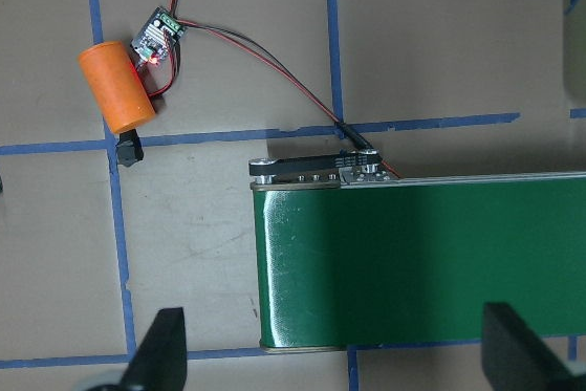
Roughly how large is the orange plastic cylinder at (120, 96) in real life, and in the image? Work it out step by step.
Physical size ≈ 8.4 cm
Opposite edges: (96, 45), (135, 127)
Size in pixels = √((135 - 96)² + (127 - 45)²) = 91 px
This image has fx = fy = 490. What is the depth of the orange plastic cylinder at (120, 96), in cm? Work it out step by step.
Distance = focal length · physical size / size in pixels = 490 · 8.4 / 91 = 45.2 cm
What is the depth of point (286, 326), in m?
0.451
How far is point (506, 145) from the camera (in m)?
0.505
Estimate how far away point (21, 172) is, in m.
0.518
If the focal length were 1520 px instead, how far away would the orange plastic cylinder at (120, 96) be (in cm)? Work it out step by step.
Distance = focal length · physical size / size in pixels = 1520 · 8.4 / 91 = 140.3 cm
